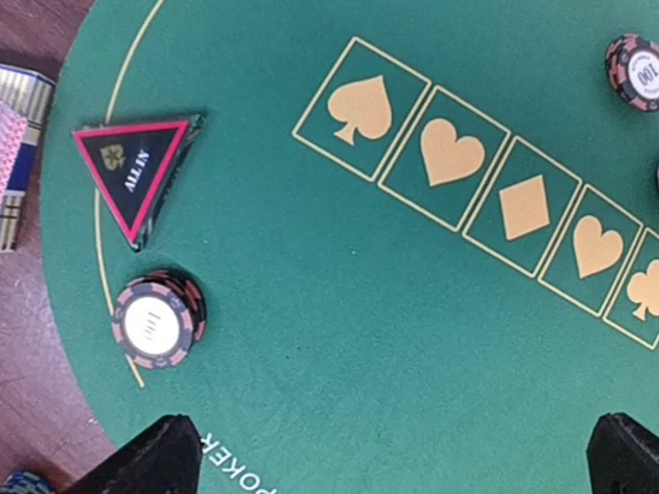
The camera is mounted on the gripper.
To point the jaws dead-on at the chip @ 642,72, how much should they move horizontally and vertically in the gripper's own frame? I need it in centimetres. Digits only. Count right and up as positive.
(13.1, 5.7)
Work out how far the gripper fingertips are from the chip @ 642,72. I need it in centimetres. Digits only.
22.0
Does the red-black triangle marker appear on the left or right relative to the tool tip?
left
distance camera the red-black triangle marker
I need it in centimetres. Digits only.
19.4
